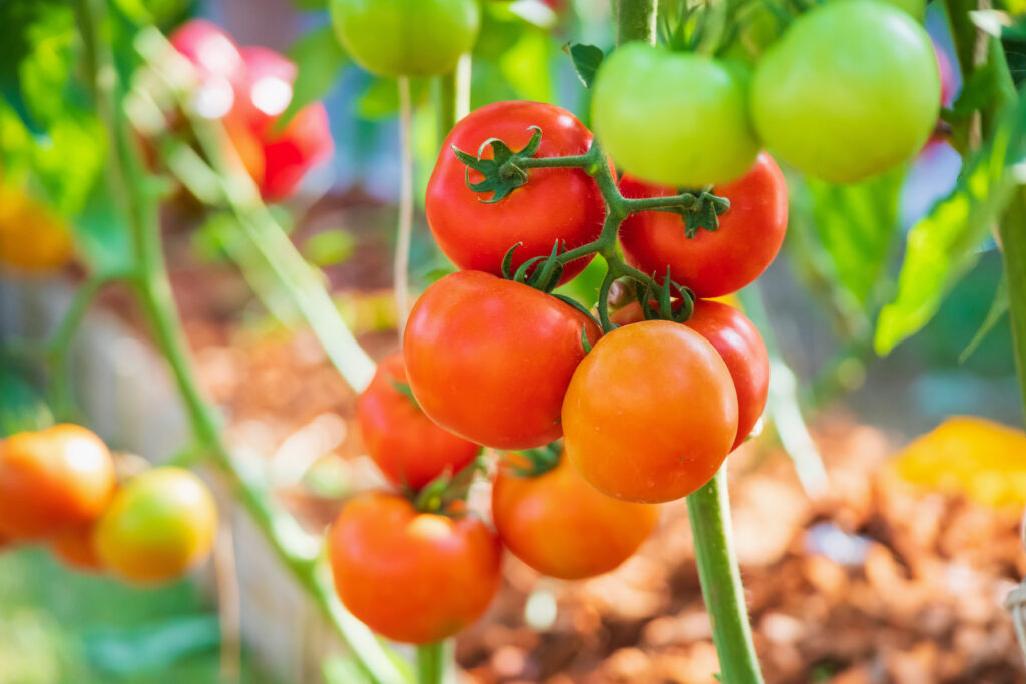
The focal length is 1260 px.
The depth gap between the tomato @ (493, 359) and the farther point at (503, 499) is 0.190 meters.
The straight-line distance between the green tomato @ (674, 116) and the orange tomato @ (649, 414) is 0.123 meters.
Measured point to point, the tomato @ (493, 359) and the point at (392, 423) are 0.223 meters apart.
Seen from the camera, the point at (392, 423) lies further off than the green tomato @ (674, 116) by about 0.308 meters.
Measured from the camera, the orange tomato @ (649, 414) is 0.471 meters away.
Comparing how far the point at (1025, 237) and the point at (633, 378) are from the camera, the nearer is the point at (633, 378).
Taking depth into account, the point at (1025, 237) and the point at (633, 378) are 0.212 meters apart.
